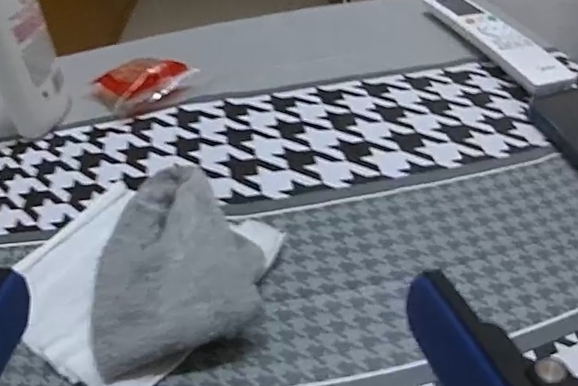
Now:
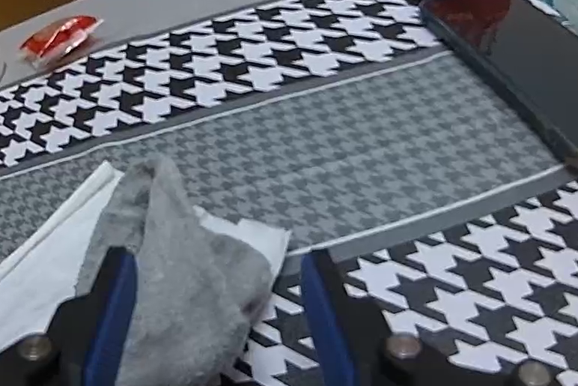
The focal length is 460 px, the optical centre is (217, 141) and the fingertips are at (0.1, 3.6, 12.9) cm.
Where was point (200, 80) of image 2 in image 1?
[319, 156]
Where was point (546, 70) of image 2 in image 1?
out of view
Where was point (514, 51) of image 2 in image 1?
out of view
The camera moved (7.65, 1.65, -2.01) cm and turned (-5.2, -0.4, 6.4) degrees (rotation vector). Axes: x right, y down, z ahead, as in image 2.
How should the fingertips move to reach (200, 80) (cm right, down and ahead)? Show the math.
Match in image 1: (319, 156)
Lens distortion: small
Without the rotation = (319, 156) rotated by (5.2, 0.4, -6.4) degrees = (321, 103)
Parallax in x = 321 - 200 = 121 px
Pixels from centre = 321 - 217 = 104 px
Depth = (focal length * move right - pixels from centre * move ahead) / parallax = (460 * 7.65 - 104 * (-2.01)) / 121 = (3519 - (-209.04)) / 121 = 3728.04 / 121 = 30.8 cm
Right of the camera = (x - centre x) * depth / focal length = (200 - 217) * 30.8 / 460 = -1.1 cm
Down from the camera = (y - centre y) * depth / focal length = (80 - 141) * 30.8 / 460 = -4.1 cm
From the fingertips = (right, down, depth) - fingertips = (-1.1, -4.1, 30.8) - (0.1, 3.6, 12.9) = (-1.2, -7.7, 17.9) cm
If I closed now, would that point be between the fingertips? no
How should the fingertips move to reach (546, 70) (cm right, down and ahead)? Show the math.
Match in image 1: out of view, so can't triangulate
Depth by eye: about 20.0 cm
Right of the camera: about 17.8 cm
Down from the camera: about -3.9 cm
From the fingertips = (right, down, depth) - fingertips = (17.8, -3.9, 20.0) - (0.1, 3.6, 12.9) = (17.7, -7.5, 7.1) cm
If I closed now, would that point be between the fingertips? no
